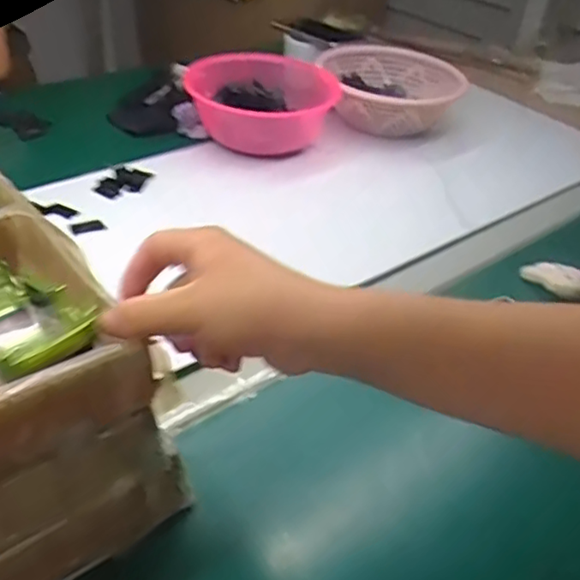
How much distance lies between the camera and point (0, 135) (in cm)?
86.3

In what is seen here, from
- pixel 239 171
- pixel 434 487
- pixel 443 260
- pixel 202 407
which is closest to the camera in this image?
pixel 434 487

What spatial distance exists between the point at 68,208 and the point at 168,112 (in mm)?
251

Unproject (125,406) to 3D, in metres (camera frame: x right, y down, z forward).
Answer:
(-0.086, 0.061, 0.331)

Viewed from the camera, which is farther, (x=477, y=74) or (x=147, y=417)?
(x=477, y=74)

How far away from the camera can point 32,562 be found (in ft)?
1.125

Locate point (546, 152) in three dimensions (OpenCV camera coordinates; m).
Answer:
(0.381, -0.205, 0.946)

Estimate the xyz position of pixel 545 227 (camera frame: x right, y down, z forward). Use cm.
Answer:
(41.4, -10.2, 103.1)

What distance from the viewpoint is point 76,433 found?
319 mm

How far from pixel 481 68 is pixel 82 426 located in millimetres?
973

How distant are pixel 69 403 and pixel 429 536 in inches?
10.44

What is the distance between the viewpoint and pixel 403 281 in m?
1.383

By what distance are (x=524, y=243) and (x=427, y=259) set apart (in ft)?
0.783

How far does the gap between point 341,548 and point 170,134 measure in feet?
1.921

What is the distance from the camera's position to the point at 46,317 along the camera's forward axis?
380 millimetres

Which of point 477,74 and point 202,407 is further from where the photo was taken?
point 477,74

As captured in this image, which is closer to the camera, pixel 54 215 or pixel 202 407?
pixel 202 407

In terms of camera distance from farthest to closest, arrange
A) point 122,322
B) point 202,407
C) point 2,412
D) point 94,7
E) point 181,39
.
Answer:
point 94,7 → point 181,39 → point 202,407 → point 122,322 → point 2,412

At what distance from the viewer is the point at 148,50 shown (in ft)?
5.190

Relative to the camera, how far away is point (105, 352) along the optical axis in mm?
313

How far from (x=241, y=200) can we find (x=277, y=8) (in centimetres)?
73.4

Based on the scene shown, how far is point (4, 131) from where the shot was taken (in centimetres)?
85.9

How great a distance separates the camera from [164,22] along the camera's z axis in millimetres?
1478
